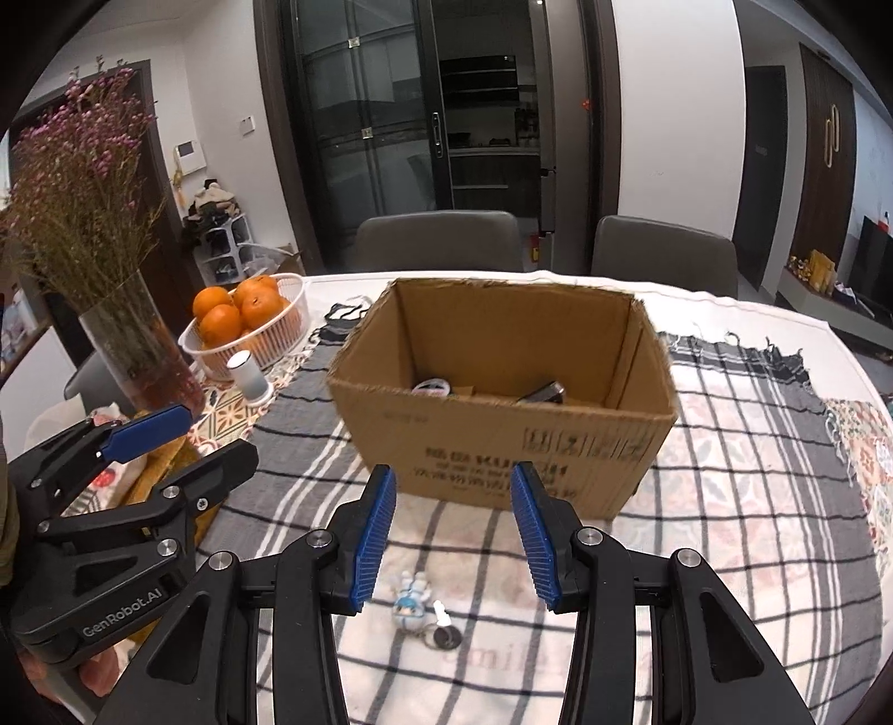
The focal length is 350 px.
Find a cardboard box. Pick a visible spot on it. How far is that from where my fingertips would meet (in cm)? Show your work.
Where the fingertips would meet: at (454, 478), depth ≈ 12.9 cm
Cardboard box: at (500, 341), depth ≈ 34.1 cm
Ahead = object depth − fingertip depth = 34.1 − 12.9 = 21.2 cm
Right of the fingertips ≈ 4.8 cm
Down from the fingertips ≈ -8.0 cm
Distance = √(ahead² + right² + down²) = √(21.2² + 4.8² + (-8.0)²) = 23.2 cm
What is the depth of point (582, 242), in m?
1.52
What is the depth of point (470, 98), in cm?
251.4
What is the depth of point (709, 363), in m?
0.41
